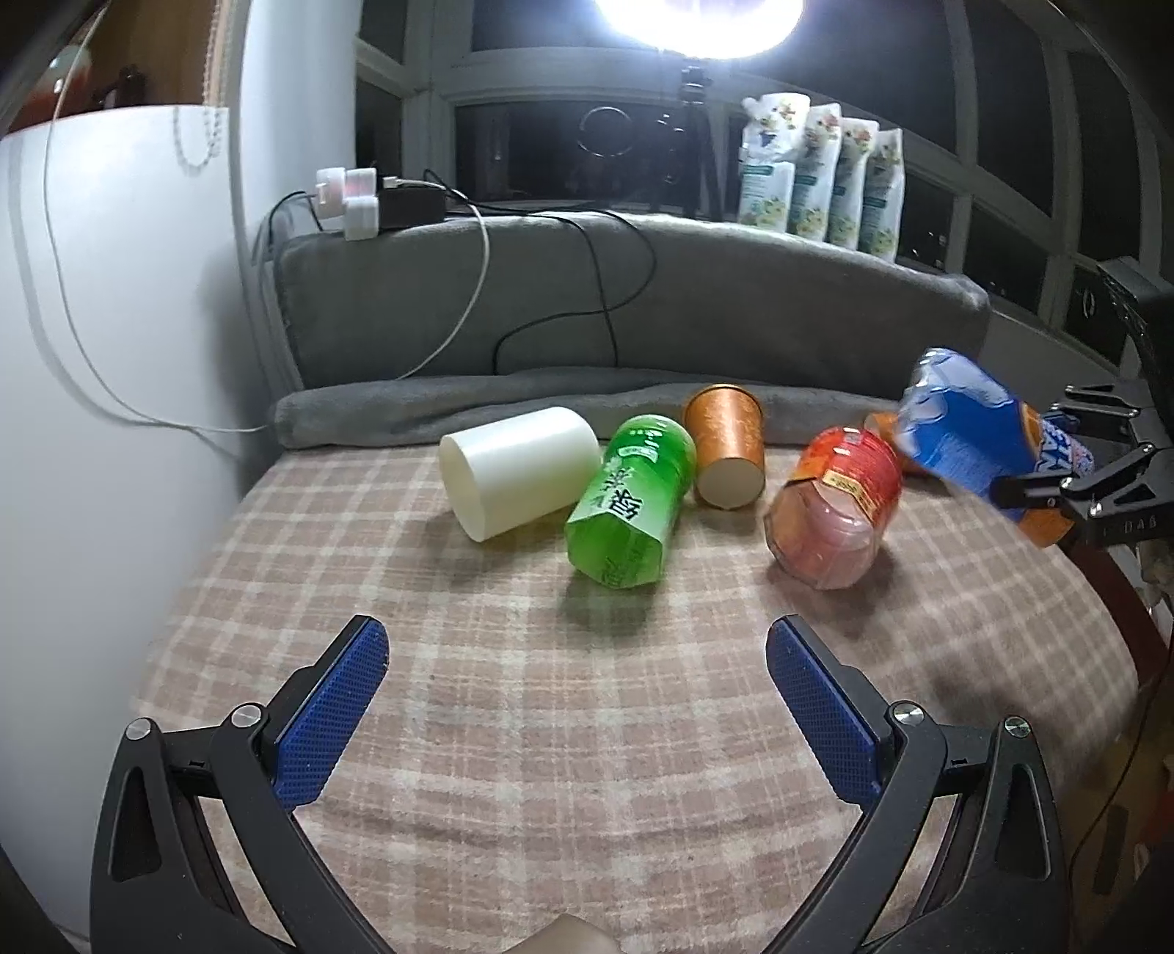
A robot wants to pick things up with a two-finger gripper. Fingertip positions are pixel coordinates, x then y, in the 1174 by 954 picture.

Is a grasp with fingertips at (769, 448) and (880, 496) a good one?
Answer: No

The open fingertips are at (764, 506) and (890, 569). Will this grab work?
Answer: No

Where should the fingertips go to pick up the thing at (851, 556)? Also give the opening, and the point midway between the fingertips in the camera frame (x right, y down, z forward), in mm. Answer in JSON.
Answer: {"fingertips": [[789, 465], [901, 520]], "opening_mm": 90, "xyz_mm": [177, 2, 265]}

